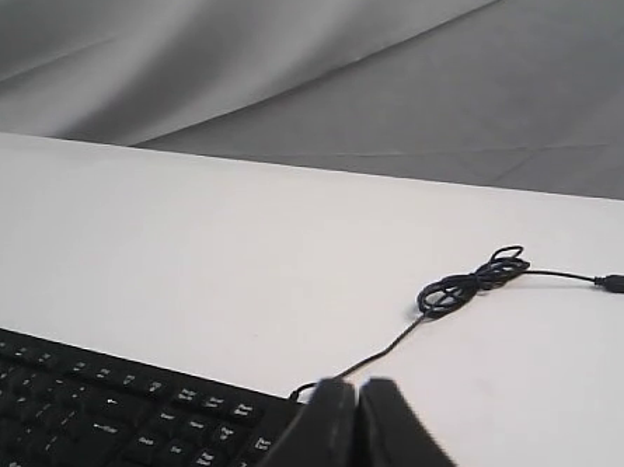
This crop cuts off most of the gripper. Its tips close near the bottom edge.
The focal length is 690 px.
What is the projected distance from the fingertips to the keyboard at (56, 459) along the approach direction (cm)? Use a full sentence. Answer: The fingertips would draw level with the keyboard after a forward move of 20.9cm.
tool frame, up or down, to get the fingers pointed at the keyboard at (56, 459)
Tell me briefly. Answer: Move the gripper down.
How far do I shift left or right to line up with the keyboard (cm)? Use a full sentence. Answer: The sideways correction needed to align the end effector with the keyboard is 15.1cm left.
